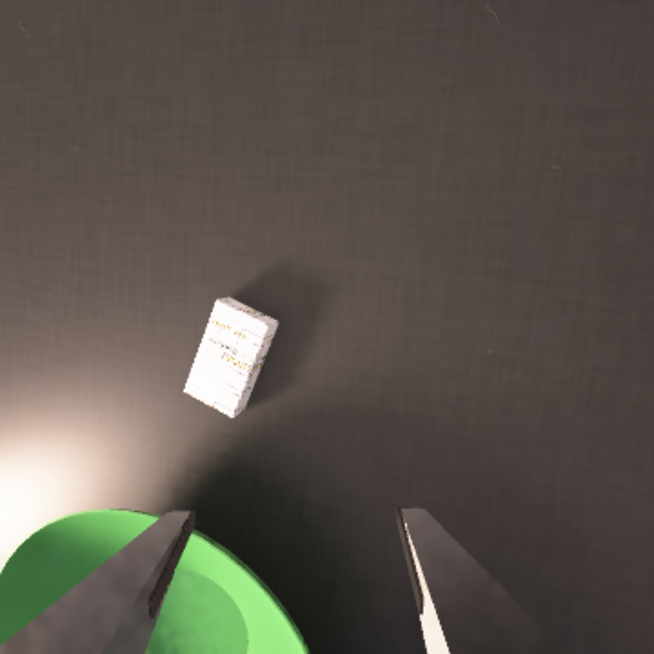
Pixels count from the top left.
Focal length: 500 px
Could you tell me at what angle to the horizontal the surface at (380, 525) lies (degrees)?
Approximately 0°
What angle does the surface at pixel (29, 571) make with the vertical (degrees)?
Approximately 43°
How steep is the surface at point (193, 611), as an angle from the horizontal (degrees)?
Approximately 0°
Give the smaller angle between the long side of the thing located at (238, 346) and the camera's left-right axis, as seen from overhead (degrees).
Approximately 67°
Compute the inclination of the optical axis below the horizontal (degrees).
Approximately 73°
